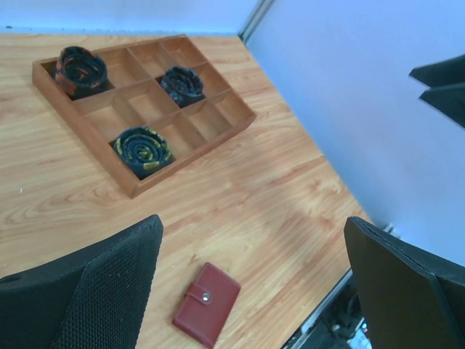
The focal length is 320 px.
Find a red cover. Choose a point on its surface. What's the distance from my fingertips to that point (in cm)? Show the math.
Where the fingertips would meet: at (252, 216), depth ≈ 14.9 cm
Red cover: at (211, 294), depth ≈ 48.0 cm
Ahead = object depth − fingertip depth = 48.0 − 14.9 = 33.1 cm
Right of the fingertips ≈ -6.5 cm
Down from the fingertips ≈ 16.1 cm
Straight-line distance = √(ahead² + right² + down²) = √(33.1² + (-6.5)² + 16.1²) = 37.4 cm
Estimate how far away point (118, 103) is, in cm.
56.4
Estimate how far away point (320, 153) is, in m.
0.881
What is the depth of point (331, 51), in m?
0.841
